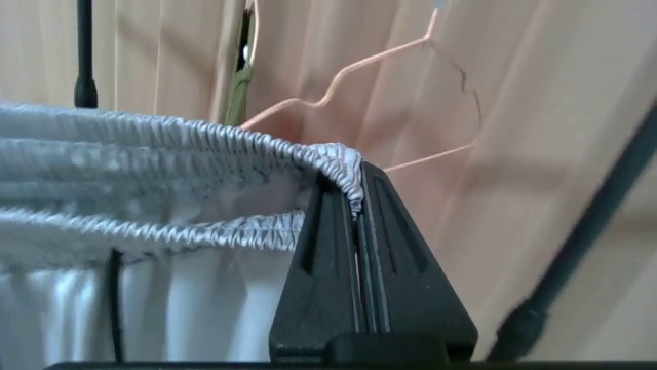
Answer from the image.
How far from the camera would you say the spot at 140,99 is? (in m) 0.785
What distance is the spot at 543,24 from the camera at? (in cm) 43.2
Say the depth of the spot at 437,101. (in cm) 51.3
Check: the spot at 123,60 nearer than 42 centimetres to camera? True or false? false
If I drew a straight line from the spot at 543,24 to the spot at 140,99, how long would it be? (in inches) 31.8
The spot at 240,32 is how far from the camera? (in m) 0.586
